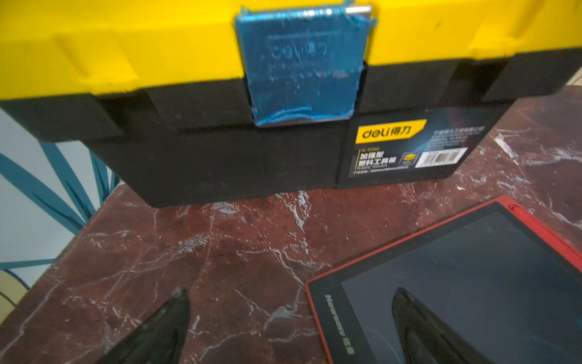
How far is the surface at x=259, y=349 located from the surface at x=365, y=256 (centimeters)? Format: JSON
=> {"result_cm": 10.6}
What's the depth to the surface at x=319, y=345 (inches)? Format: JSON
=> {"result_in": 5.7}
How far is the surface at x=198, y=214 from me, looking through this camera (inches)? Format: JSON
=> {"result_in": 8.4}
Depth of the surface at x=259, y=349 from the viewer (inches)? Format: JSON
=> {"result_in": 5.7}
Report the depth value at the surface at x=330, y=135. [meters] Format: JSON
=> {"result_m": 0.160}
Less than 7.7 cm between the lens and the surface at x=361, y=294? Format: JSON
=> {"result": false}
